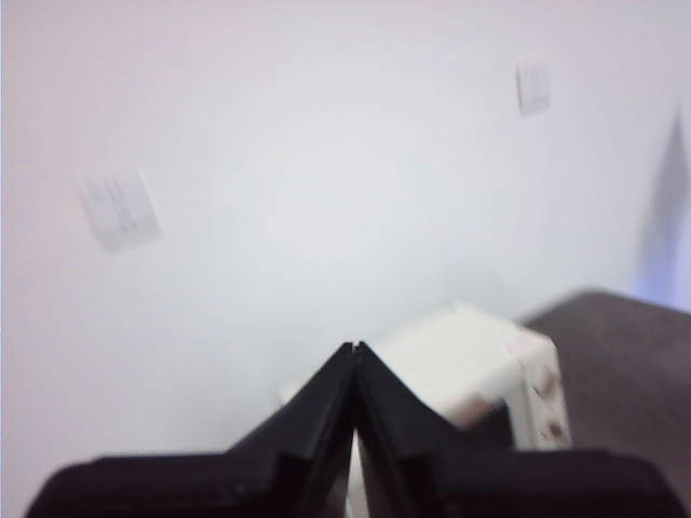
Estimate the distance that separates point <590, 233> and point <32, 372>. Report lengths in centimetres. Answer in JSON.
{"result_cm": 122.3}

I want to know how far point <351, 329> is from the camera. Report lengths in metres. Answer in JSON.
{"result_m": 0.990}

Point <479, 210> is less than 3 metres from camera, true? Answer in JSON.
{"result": true}

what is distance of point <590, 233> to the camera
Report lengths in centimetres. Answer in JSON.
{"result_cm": 125.0}

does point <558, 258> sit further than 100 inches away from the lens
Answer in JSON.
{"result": false}

